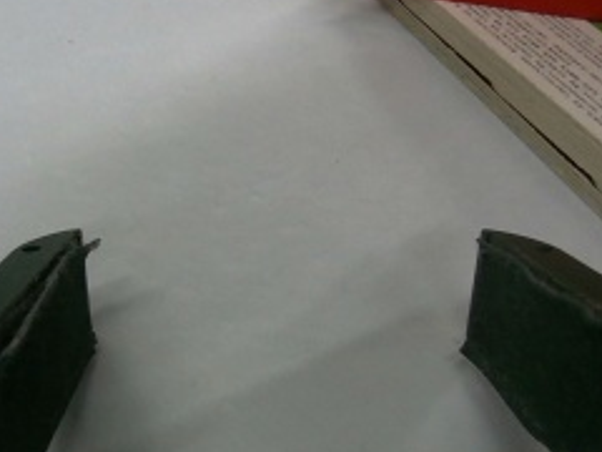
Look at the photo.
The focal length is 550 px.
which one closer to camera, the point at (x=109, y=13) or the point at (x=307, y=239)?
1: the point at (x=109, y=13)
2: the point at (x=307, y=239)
2
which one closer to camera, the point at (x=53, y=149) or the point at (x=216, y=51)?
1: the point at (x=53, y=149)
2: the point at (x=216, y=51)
1
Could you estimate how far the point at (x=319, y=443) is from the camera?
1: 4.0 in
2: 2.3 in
1
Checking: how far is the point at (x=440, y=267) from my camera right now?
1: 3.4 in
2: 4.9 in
2
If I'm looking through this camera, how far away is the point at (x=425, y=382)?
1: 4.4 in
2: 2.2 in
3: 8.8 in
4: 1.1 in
1
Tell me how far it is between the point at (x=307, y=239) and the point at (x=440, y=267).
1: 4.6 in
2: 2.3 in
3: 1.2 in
3
